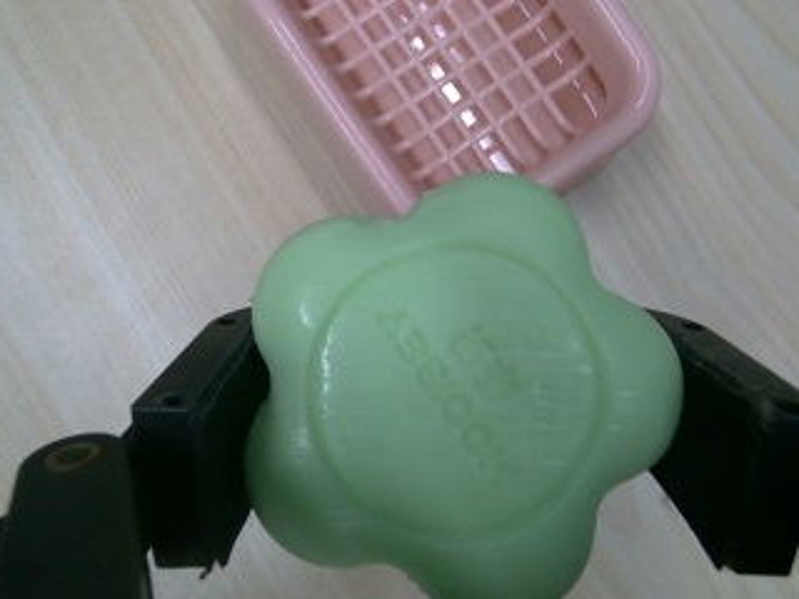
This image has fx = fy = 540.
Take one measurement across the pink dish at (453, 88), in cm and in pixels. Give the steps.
Real size: about 9.3 cm
Edge pixels: (308, 106), (655, 106)
Apparent size = 655 - 308 = 347 px
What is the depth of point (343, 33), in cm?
16.3
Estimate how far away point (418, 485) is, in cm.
6.8
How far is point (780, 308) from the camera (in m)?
0.176
